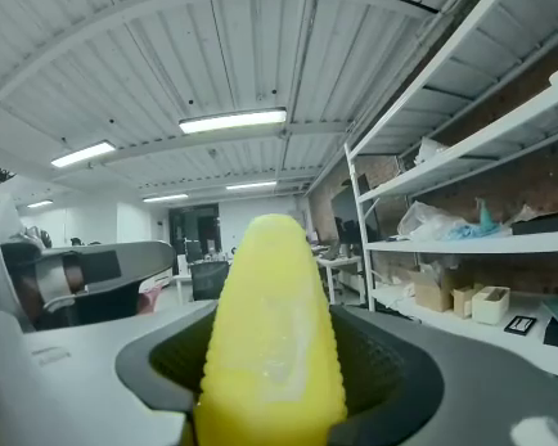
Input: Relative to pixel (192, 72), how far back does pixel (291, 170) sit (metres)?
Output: 3.0m
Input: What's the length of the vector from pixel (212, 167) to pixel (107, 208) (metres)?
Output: 2.6m
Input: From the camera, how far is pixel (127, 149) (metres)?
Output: 2.5m
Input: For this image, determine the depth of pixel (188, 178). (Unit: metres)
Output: 4.2m
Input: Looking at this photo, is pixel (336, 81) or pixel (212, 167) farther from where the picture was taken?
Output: pixel (212, 167)
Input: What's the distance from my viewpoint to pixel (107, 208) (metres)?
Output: 3.5m
